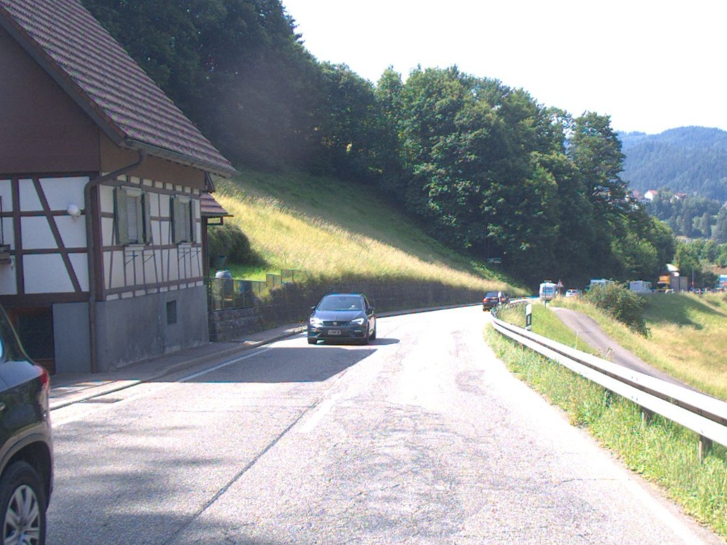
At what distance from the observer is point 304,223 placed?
7288cm

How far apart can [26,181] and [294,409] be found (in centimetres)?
802

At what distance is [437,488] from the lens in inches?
293

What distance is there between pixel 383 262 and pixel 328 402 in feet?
177

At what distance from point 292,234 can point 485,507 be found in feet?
183

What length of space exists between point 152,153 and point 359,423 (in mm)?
8609

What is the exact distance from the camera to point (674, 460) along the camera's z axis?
25.5ft

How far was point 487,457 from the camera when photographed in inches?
357

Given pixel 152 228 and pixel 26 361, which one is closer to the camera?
pixel 26 361

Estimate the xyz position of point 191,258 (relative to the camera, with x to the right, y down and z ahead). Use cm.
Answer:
(-427, -33, 2403)

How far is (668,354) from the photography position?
64412 mm

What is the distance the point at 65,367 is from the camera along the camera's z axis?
5.39 meters

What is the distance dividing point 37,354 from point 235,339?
23.9 meters

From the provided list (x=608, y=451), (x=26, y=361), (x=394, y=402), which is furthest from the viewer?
(x=394, y=402)

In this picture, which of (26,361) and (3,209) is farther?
(3,209)

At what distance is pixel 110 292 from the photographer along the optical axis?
706 inches

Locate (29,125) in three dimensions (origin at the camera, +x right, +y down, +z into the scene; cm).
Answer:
(-599, -252, 1756)

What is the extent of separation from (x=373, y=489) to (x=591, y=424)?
4622mm

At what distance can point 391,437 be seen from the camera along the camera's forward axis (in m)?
10.2

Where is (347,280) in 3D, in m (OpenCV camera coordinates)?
(-0.92, 0.44, 55.29)

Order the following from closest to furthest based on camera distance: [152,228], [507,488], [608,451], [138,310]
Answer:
[507,488], [608,451], [138,310], [152,228]

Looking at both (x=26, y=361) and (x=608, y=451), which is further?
(x=608, y=451)

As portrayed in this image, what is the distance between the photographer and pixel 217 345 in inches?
980
